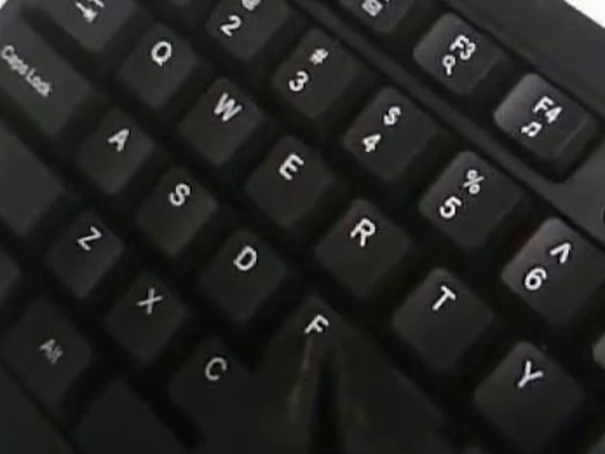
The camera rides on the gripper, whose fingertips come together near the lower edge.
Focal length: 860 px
To bring the tool in line with the keyboard at (x=265, y=112), nudge it left.
Seen from the camera, the keyboard at (x=265, y=112) lies at a depth of 17 cm.
In the wrist camera frame, the gripper points at the keyboard at (x=265, y=112) by going up.
